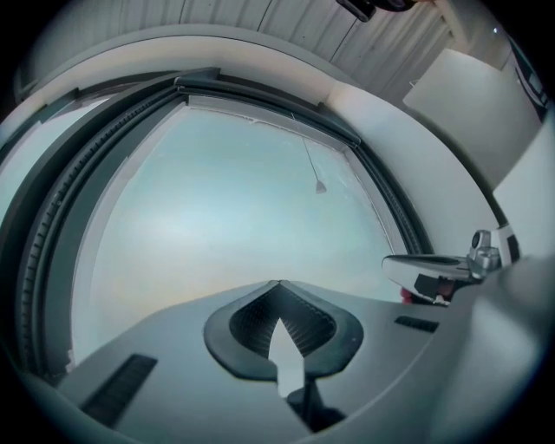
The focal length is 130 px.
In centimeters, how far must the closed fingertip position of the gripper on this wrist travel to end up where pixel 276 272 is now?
8.8

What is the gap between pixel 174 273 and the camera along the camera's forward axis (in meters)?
0.14

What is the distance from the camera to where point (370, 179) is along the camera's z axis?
465 mm

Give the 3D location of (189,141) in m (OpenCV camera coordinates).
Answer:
(-0.221, -0.196, 0.264)

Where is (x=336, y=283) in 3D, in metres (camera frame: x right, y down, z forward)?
(0.110, 0.120, 0.221)

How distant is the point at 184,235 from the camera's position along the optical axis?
168 millimetres

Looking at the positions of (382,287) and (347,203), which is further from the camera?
(347,203)

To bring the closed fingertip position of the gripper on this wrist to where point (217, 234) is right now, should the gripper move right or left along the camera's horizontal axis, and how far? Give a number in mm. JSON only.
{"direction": "left", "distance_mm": 100}

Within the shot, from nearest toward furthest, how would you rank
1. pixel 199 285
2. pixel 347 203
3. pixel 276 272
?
1. pixel 199 285
2. pixel 276 272
3. pixel 347 203

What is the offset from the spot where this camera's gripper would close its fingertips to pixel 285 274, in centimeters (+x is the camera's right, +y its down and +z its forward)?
(0.5, 3.3, 8.7)

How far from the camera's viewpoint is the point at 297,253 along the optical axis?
22.4 centimetres

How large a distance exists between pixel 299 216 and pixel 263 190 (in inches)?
3.69

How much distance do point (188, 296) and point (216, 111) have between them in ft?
1.93

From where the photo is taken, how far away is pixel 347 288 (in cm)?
22.3

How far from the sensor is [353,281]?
0.776 feet

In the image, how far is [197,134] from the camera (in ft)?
0.94

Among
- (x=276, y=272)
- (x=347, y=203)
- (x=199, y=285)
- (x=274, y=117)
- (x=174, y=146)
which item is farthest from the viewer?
(x=274, y=117)

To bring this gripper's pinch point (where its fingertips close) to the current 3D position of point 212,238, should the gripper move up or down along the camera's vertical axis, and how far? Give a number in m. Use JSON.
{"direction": "up", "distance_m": 0.026}

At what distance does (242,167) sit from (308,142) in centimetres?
37.9

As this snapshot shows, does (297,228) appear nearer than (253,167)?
Yes

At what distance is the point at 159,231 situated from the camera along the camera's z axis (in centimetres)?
15.5

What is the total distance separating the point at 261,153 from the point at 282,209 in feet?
0.62

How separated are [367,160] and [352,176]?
0.350 ft

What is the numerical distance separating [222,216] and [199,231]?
0.04 meters

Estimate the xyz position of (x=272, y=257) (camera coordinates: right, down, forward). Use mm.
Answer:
(-8, 61, 204)

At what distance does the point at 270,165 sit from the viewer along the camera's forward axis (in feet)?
1.06

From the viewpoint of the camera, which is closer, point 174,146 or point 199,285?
point 199,285
